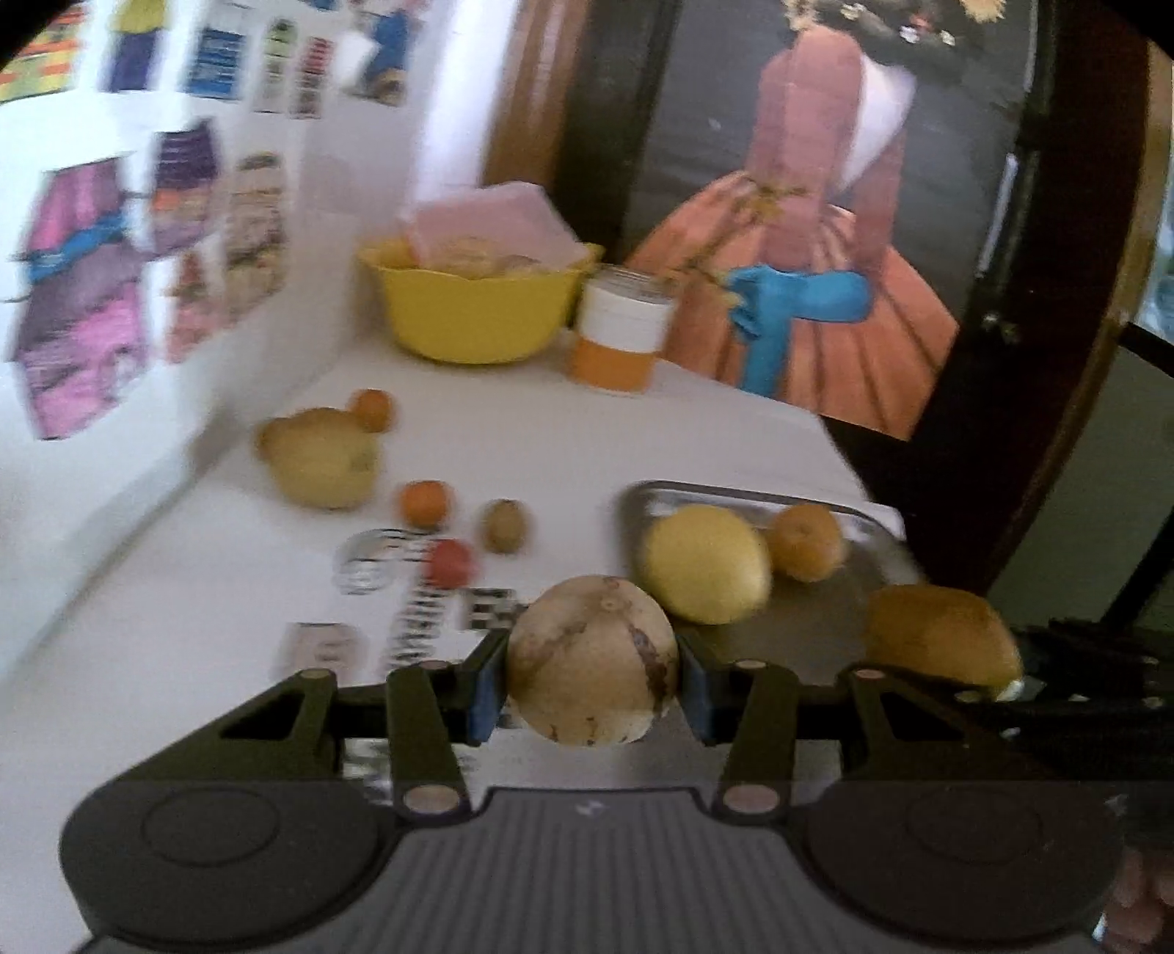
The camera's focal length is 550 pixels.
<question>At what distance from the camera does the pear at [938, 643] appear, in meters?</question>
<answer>0.144 meters.</answer>
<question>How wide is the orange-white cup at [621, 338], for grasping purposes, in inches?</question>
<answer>3.1 inches.</answer>
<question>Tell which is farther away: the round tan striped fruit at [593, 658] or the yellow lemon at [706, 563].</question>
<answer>The yellow lemon.</answer>
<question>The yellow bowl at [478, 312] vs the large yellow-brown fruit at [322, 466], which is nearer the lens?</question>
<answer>The large yellow-brown fruit.</answer>
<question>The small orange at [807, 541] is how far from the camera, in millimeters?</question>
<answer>290 millimeters.</answer>
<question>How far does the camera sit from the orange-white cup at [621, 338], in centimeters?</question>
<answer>45.2 centimeters.</answer>
